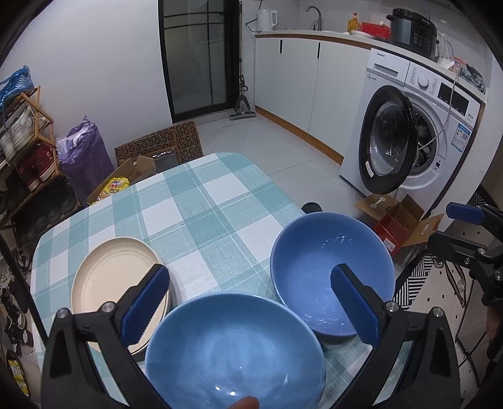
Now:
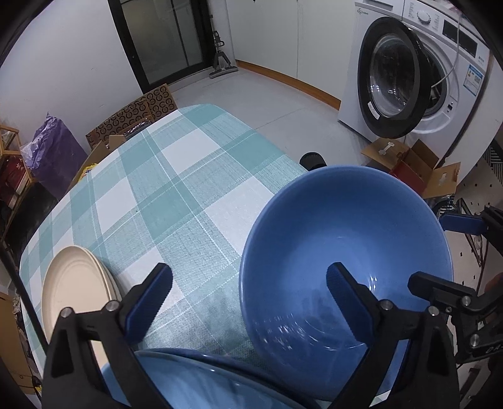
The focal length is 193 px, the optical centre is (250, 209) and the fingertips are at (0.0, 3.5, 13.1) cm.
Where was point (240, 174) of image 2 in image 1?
[262, 212]
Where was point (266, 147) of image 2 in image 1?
[280, 196]
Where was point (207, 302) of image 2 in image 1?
[234, 290]
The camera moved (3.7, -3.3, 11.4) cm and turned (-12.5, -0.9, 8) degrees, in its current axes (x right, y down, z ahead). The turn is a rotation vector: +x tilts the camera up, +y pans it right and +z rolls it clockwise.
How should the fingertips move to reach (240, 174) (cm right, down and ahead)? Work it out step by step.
Same point in image 1: (262, 212)
Lens distortion: small
Corrected for the turn = (262, 212) rotated by (12.5, 0.9, -8) degrees = (263, 167)
Disparity in x = 263 − 240 = 23 px
Pixels from centre = 263 − 250 = 13 px
Depth = (focal length × move right − pixels from centre × move ahead) ÷ disparity = (193 × 3.7 − 13 × 11.4) ÷ 23 = (714.1 − 148.2) ÷ 23 = 565.9 ÷ 23 = 24.6 cm
Right of the camera = (x − centre x) × depth ÷ focal length = (240 − 250) × 24.6 ÷ 193 = -1.3 cm
Down from the camera = (y − centre y) × depth ÷ focal length = (174 − 209) × 24.6 ÷ 193 = -4.5 cm
Offset = (right, down, depth) − fingertips = (-1.3, -4.5, 24.6) − (0.0, 3.5, 13.1) = (-1.3, -8.0, 11.5) cm
Is that point where the fingertips would close? no
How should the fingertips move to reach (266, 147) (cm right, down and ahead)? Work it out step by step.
Same point in image 1: (280, 196)
Lens distortion: too large to triangulate
Estimated depth ≈ 27.0 cm
Right of the camera ≈ 2.3 cm
Down from the camera ≈ -8.9 cm
Offset = (right, down, depth) − fingertips = (2.3, -8.9, 27.0) − (0.0, 3.5, 13.1) = (2.3, -12.4, 13.9) cm
Is that point where the fingertips would close? no
